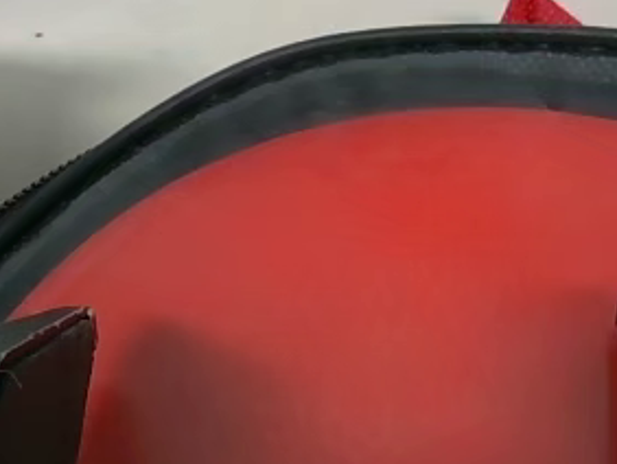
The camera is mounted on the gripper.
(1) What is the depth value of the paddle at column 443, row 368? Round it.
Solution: Roughly 11 cm.
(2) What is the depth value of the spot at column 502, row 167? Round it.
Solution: Roughly 13 cm.
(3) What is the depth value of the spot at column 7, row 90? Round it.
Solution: Roughly 17 cm.
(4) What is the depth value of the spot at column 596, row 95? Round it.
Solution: Roughly 13 cm.
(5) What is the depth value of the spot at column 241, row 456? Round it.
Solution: Roughly 10 cm.
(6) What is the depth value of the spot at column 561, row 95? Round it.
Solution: Roughly 13 cm.
